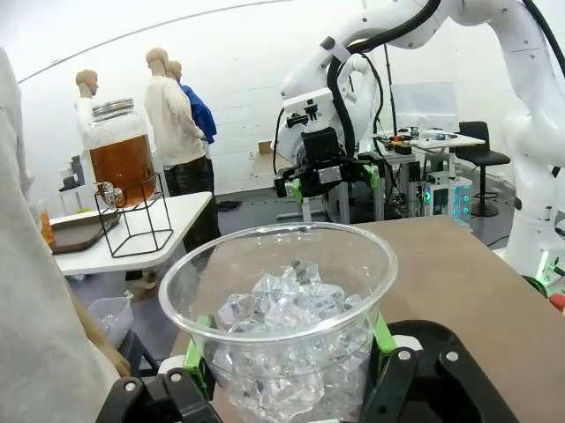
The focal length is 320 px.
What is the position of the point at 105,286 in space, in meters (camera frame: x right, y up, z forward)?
(-1.459, -0.462, 2.212)

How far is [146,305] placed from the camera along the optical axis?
207.1cm

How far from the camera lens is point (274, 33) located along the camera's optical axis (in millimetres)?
3191

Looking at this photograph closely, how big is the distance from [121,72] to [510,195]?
4857 millimetres

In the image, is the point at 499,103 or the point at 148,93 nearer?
the point at 148,93

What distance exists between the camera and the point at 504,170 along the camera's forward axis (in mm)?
3583

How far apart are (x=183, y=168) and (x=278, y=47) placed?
2203 mm

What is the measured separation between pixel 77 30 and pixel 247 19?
2.065 metres

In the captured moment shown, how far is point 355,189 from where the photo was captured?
273.1cm

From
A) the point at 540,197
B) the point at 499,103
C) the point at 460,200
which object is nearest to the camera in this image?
the point at 540,197

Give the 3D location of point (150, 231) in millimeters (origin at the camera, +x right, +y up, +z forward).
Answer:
(-395, -7, 848)

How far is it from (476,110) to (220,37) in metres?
3.221

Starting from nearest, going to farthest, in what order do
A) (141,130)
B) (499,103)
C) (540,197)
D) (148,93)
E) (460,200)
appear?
(540,197)
(141,130)
(148,93)
(460,200)
(499,103)

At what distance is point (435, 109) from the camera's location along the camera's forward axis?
211.0cm

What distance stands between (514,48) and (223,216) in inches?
133.97

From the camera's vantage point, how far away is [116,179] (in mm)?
647

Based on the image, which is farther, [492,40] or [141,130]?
[492,40]

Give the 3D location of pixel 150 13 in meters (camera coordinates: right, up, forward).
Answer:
(-1.562, 2.426, 2.760)

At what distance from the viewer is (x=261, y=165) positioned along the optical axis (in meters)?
2.373

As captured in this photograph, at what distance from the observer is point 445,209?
2642 millimetres

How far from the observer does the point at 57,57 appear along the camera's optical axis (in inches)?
103.81

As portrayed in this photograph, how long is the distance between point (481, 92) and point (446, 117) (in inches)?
71.15

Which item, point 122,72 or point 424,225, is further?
point 122,72
